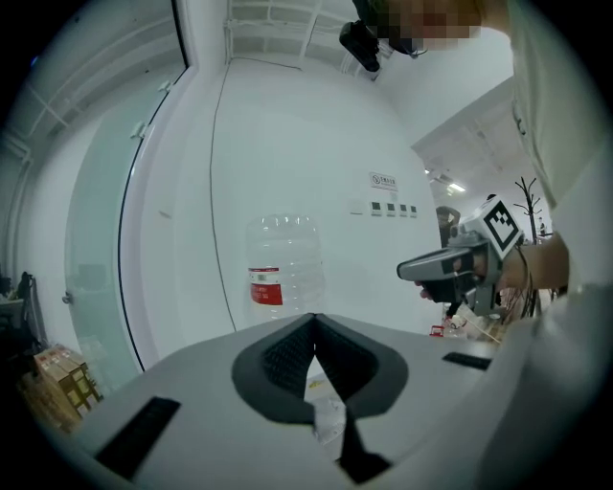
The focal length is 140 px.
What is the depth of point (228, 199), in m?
0.640
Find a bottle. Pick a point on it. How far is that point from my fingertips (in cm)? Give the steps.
Where the fingertips would meet: pixel (317, 311), depth: about 11.0 cm
Bottle: pixel (286, 278), depth: about 36.7 cm
Ahead = object depth - fingertip depth = 36.7 - 11.0 = 25.7 cm
Right of the fingertips: about -6.2 cm
Down from the fingertips: about 3.6 cm
Straight-line distance = sqrt(ahead^2 + right^2 + down^2) = sqrt(25.7^2 + (-6.2)^2 + 3.6^2) = 26.7 cm
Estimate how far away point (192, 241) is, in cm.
57.7
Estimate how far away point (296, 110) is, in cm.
78.9
